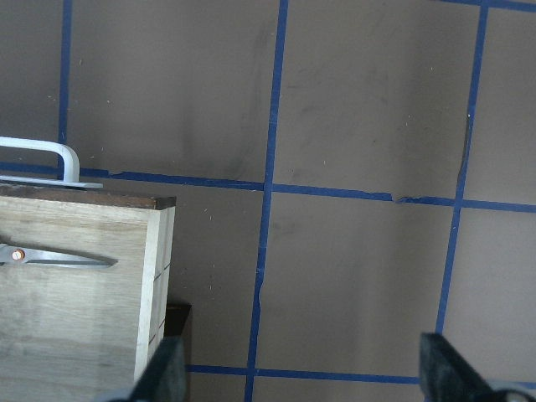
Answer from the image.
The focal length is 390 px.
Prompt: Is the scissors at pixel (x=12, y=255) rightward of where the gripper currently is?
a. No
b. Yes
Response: a

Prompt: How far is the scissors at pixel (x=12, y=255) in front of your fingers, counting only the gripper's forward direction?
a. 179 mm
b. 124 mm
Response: a

